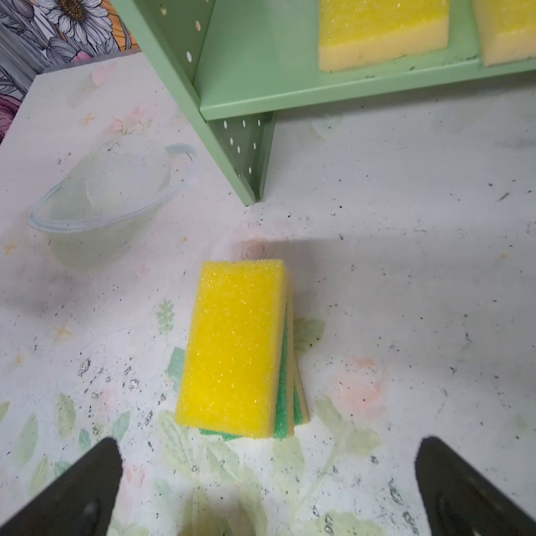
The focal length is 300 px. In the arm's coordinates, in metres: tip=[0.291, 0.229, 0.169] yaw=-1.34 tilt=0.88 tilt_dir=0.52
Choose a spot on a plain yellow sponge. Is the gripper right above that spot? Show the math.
Plain yellow sponge: at (227, 401)
Spot straight below the gripper: (331, 423)
Gap right in the picture ≈ -0.060 m
Gap up in the picture ≈ 0.016 m
Picture right, in the arm's axes = (cos(yaw), sin(yaw)) = (cos(-1.34), sin(-1.34)) = (0.229, -0.973)
Picture up, in the arm's axes = (-sin(yaw), cos(yaw)) = (0.973, 0.229)
Move = gap right × picture right + gap up × picture up = -0.060 × (0.229, -0.973) + 0.016 × (0.973, 0.229) = (0.002, 0.062) m
Goal = tip + move = (0.291, 0.229) + (0.002, 0.062) = (0.293, 0.291) m
Length of the move = √(0.002² + 0.062²) = 0.062 m
Lined up (within 0.02 m)? 0.062 ≥ 0.02, so no
